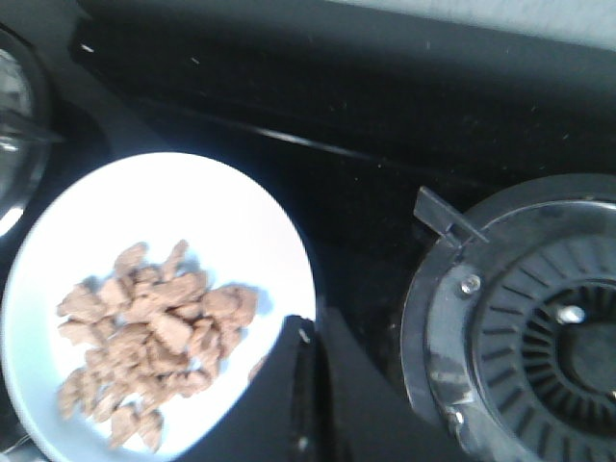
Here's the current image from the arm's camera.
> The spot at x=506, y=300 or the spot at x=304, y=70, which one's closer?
the spot at x=506, y=300
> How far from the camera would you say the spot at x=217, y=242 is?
28.1 cm
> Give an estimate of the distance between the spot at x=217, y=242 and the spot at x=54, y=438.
13.7 cm
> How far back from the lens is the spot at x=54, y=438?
26.0 cm
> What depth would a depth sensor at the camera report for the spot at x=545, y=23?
28.3 cm
